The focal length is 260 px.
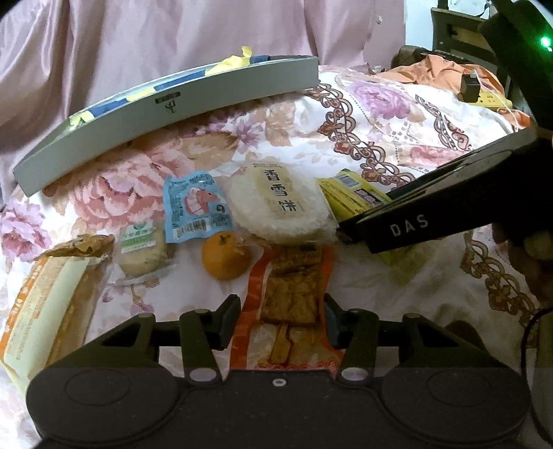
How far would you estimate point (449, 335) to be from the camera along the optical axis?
7.1 cm

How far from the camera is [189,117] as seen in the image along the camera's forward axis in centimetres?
23.6

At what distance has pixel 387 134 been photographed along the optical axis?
303mm

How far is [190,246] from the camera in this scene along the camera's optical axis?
204mm

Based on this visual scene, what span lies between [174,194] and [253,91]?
128 millimetres

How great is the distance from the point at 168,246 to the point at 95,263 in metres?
0.067

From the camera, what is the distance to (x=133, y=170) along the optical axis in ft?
0.764

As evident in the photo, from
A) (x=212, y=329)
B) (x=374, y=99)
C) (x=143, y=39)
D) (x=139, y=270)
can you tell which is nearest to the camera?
(x=212, y=329)

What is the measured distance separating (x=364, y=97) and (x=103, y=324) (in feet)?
1.199

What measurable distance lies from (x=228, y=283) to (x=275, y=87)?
0.648ft

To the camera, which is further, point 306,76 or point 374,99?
point 374,99

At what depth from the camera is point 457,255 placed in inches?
6.79

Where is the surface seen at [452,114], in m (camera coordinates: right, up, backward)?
(0.346, 0.248, -0.387)

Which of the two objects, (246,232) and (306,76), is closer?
(246,232)

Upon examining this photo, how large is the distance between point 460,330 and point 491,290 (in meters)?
0.078

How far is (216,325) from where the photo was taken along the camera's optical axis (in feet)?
0.321

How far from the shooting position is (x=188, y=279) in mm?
185

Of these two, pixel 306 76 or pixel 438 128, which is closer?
pixel 306 76

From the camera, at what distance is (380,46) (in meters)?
0.627

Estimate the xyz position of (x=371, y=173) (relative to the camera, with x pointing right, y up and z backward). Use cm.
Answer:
(10.0, 7.1, -26.1)

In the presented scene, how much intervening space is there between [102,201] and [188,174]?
0.335 feet

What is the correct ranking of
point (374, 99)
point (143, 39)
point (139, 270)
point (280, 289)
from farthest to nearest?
point (143, 39) → point (374, 99) → point (139, 270) → point (280, 289)

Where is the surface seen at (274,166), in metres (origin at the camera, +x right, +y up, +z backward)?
(-0.004, 0.056, -0.195)
